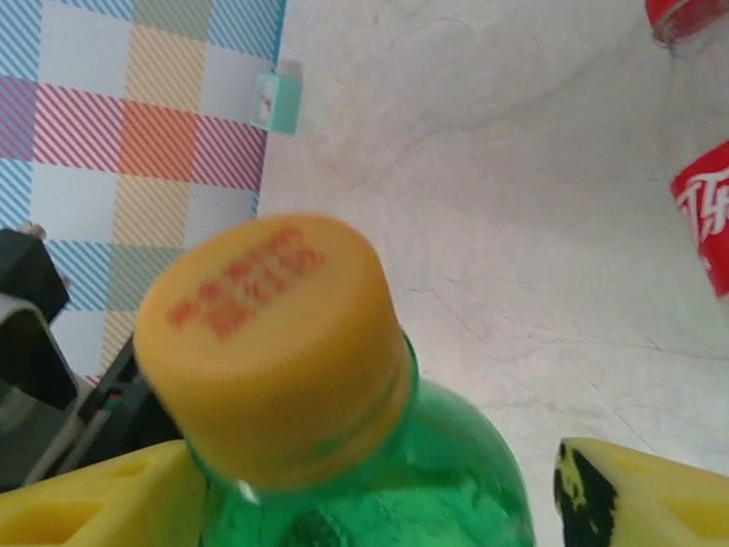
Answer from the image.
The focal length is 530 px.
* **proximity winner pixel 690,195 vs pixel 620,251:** Pixel 690,195
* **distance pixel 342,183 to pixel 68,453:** 39.3 centimetres
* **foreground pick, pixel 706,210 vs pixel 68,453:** Pixel 68,453
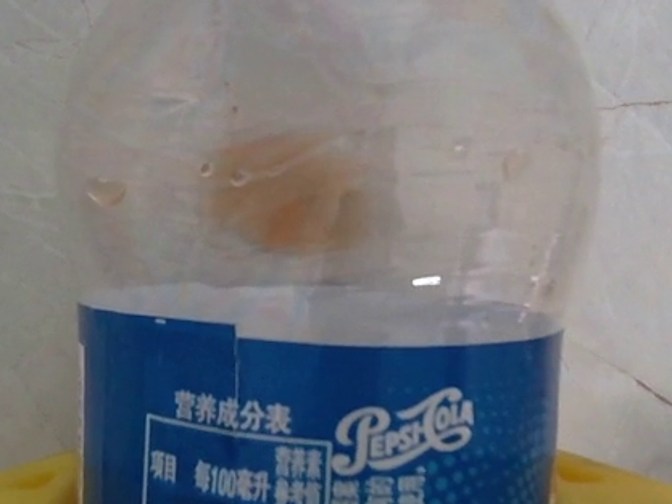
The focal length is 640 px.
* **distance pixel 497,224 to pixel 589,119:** 3.1 centimetres
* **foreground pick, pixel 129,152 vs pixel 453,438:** Pixel 453,438
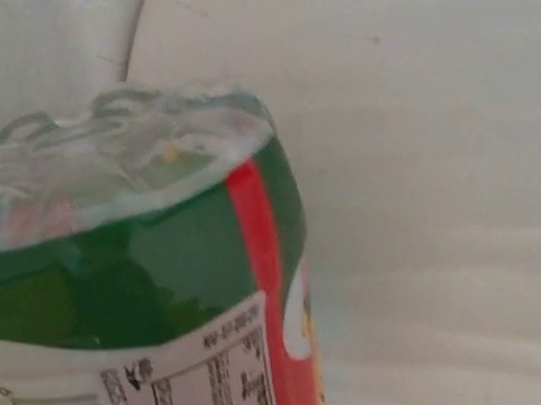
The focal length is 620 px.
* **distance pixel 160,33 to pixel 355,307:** 8.1 centimetres
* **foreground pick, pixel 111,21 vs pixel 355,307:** Pixel 355,307
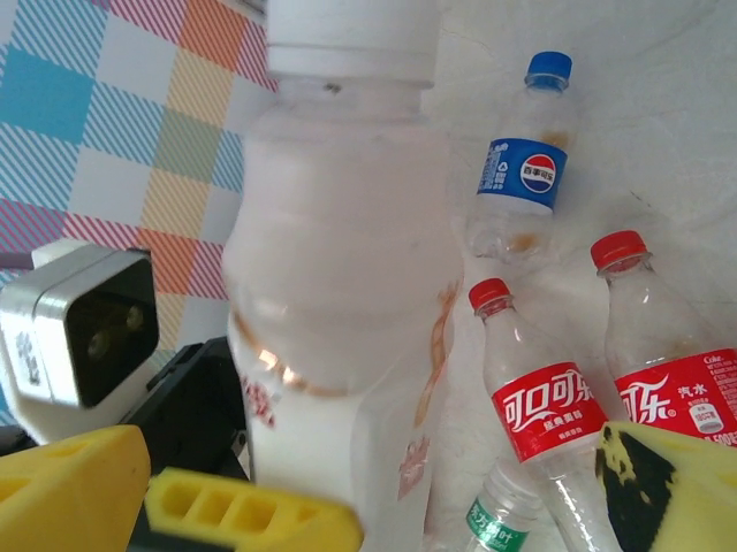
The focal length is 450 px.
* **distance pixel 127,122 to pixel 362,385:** 62.7 centimetres
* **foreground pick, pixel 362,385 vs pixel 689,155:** Pixel 362,385
